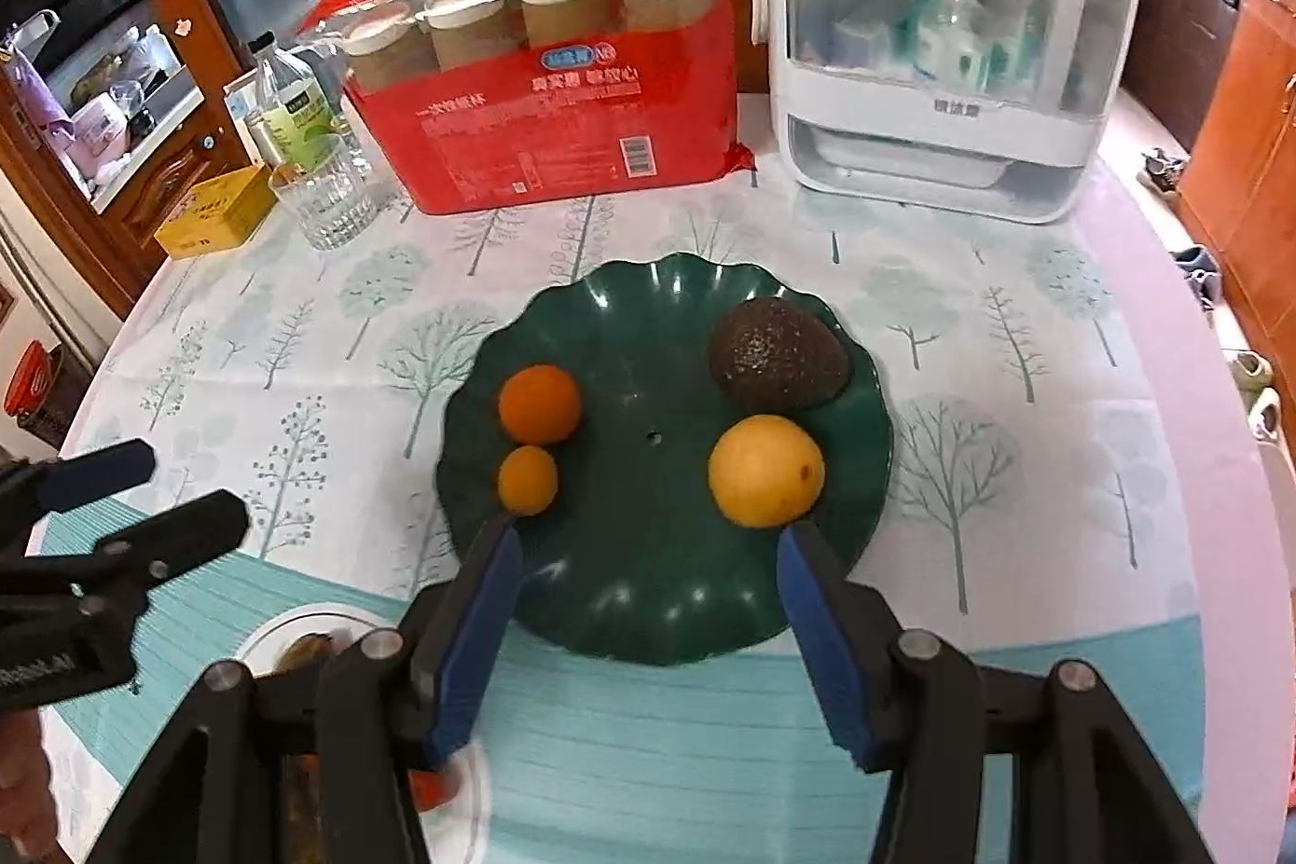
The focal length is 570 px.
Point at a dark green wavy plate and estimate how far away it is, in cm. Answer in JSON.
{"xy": [638, 569], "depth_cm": 26.9}
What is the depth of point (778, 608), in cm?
23.4
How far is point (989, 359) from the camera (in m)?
0.311
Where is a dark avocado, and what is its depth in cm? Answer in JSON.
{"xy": [773, 354], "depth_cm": 27.1}
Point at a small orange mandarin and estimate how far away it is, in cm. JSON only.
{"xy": [540, 409], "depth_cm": 29.3}
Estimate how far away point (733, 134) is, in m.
0.423
